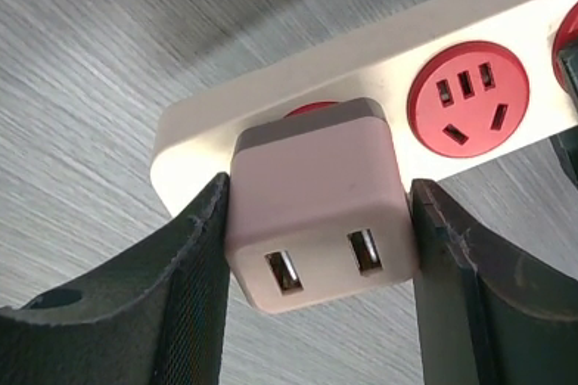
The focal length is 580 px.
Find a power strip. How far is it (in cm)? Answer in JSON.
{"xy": [562, 8], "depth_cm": 15.7}
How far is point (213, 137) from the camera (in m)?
0.157
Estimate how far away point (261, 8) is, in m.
0.227
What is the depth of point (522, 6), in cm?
15.6
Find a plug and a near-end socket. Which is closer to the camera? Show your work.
Plug: pixel (313, 216), depth ≈ 12.3 cm
Near-end socket: pixel (313, 109), depth ≈ 15.8 cm
Compare the depths: 12.3 < 15.8
Closer to the camera: plug
